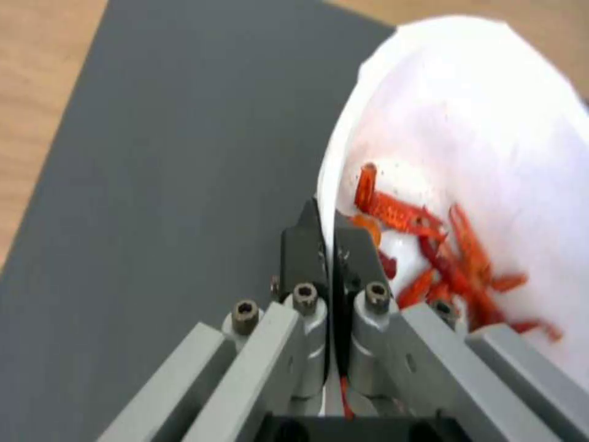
Question: How far does the camera sit from the spot at pixel [316, 302]?
1. 0.098 m
2. 0.063 m
Answer: 1

Question: What depth does the camera see the spot at pixel [255, 162] at?
1. 0.259 m
2. 0.534 m
3. 1.104 m
Answer: 1

Question: distance from camera to the spot at pixel [60, 336]?
1. 0.179 m
2. 0.820 m
3. 0.383 m
Answer: 1

Question: From this vantage point, how far off is the spot at pixel [153, 50]?
1. 0.148 m
2. 0.269 m
Answer: 2

Question: If you measured straight from the spot at pixel [316, 302] to the spot at pixel [255, 162] with a ruler, what would you get?
1. 0.176 m
2. 0.093 m
Answer: 1

Question: Estimate the true distance between the spot at pixel [224, 201] and the spot at pixel [16, 121].
1. 0.339 m
2. 0.157 m
Answer: 2

